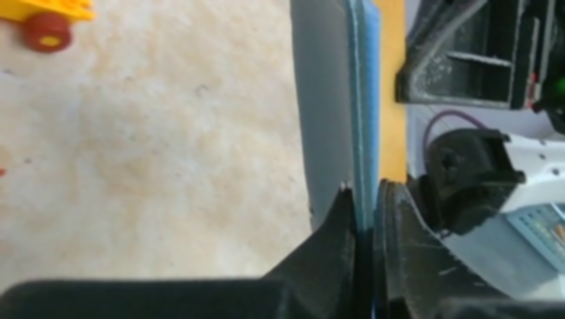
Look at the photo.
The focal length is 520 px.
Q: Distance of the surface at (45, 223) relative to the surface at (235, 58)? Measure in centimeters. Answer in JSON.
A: {"answer_cm": 25.4}
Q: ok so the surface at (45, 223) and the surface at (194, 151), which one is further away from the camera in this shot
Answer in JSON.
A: {"answer": "surface at (194, 151)"}
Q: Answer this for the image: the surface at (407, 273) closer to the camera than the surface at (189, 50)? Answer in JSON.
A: {"answer": true}
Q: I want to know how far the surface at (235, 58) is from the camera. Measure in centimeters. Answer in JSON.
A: {"answer_cm": 51.5}
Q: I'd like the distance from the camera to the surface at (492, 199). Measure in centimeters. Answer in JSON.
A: {"answer_cm": 44.9}
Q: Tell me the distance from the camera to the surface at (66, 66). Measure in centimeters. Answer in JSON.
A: {"answer_cm": 37.4}
